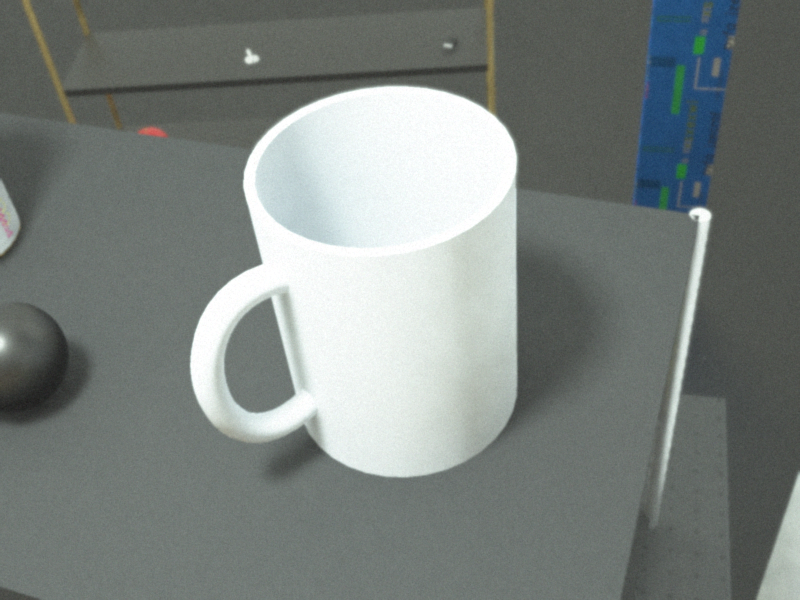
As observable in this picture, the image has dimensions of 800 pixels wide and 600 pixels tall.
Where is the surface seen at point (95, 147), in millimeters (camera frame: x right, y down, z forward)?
(-157, -79, 516)

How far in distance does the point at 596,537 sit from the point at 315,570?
94 millimetres

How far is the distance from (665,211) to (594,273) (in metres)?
0.051

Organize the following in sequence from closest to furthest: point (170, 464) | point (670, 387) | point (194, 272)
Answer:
point (170, 464) → point (194, 272) → point (670, 387)

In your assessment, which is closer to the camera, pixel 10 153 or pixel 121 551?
pixel 121 551

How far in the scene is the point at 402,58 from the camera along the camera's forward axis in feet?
5.316

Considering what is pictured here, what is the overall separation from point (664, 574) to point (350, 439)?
0.319m

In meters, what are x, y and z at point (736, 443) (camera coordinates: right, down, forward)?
(0.597, 0.255, 1.772)

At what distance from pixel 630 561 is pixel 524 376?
252 millimetres

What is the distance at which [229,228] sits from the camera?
0.461 meters

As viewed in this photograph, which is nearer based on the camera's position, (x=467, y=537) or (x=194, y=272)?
(x=467, y=537)

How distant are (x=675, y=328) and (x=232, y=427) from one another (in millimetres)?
180

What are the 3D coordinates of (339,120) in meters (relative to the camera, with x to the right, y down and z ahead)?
(-0.021, -0.061, 0.341)

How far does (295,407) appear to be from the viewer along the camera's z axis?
344 millimetres

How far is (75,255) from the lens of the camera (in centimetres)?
45.7

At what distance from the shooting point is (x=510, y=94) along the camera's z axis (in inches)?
102.17

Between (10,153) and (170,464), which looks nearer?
(170,464)

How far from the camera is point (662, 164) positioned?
1707mm

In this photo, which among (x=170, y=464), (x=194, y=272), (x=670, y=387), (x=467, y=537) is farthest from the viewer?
(x=670, y=387)

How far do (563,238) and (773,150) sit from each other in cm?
209.2

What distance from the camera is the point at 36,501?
14.25 inches

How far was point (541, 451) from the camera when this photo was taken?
1.175 ft

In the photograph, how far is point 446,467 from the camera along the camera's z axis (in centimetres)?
35.5
